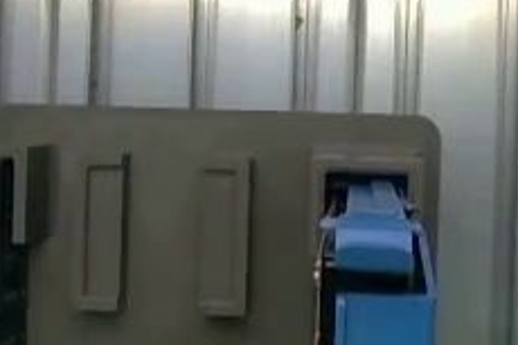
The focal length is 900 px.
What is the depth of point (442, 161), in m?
0.348
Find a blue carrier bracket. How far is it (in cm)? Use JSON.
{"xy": [377, 242], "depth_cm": 18.4}
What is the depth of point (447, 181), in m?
0.348
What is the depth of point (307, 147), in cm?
34.0
